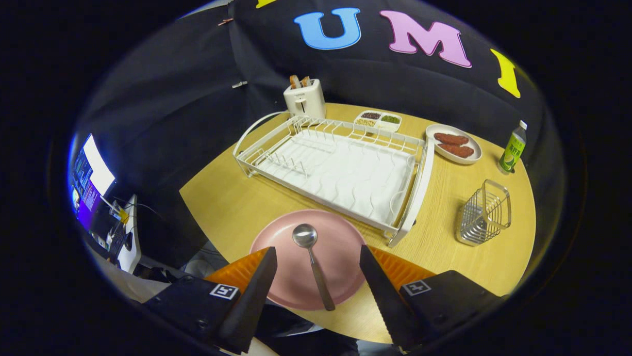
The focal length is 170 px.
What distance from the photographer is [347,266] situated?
0.221 meters

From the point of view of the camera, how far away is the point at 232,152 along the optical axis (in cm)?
56.0

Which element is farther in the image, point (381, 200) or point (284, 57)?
point (284, 57)

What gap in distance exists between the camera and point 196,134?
71.9cm

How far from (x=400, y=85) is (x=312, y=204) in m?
0.649

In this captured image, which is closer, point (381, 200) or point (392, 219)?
point (392, 219)

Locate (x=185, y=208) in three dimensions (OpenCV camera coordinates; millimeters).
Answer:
(-801, 206, 790)

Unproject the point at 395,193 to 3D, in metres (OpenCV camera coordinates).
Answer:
(0.156, 0.035, 0.307)

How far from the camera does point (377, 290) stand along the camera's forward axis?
84mm

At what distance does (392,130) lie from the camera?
1.520 ft

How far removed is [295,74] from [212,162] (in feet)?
2.117

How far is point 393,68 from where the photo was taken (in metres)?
0.489

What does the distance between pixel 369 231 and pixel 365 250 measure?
14.5cm

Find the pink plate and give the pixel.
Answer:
(304, 258)

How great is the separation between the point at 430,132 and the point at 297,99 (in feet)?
1.426

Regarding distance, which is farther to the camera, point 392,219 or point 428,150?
point 392,219

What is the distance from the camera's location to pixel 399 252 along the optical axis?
0.741 ft

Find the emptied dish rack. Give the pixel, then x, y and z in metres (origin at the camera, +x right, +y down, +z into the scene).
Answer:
[335, 168], at (0.045, -0.025, 0.386)

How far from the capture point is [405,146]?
1.379 feet
